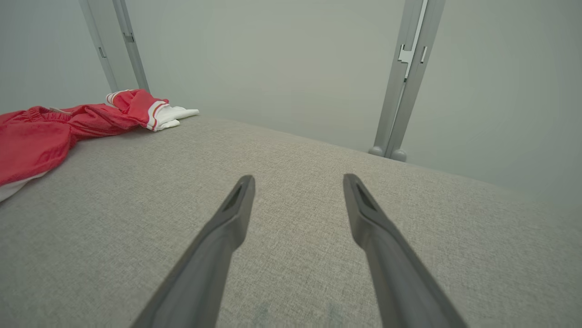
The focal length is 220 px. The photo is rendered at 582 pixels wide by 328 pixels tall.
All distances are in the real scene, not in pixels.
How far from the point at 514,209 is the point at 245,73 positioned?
674 mm

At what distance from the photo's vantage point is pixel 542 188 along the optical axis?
48.2 centimetres

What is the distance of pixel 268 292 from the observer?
0.155 metres

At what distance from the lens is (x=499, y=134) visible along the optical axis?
47.9 cm

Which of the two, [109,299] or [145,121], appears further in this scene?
[145,121]

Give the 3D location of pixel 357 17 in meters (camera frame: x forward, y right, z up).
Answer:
(0.492, 0.146, 0.323)

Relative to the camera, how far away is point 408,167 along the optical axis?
318mm

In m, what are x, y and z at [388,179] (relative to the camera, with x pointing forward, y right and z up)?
(0.279, 0.121, -0.021)

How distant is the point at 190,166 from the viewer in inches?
11.18

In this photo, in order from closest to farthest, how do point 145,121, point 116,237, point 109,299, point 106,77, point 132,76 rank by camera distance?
point 109,299, point 116,237, point 145,121, point 106,77, point 132,76

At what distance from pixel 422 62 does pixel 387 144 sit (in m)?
0.210

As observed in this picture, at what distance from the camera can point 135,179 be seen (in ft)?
0.855

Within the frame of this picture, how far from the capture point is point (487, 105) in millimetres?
465

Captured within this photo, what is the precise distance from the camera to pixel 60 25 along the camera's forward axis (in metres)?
0.637

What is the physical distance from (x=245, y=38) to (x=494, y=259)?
69.2 centimetres

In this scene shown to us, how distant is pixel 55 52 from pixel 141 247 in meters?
0.863

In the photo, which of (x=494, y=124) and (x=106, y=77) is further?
(x=106, y=77)

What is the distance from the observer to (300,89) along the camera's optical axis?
0.629 metres

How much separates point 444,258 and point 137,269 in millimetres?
243

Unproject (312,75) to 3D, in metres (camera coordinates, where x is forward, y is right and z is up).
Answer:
(0.597, 0.055, 0.232)

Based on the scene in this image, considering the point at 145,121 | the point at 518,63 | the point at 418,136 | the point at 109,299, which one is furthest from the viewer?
the point at 418,136

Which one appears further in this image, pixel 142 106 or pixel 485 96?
pixel 485 96

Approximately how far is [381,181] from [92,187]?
0.342m
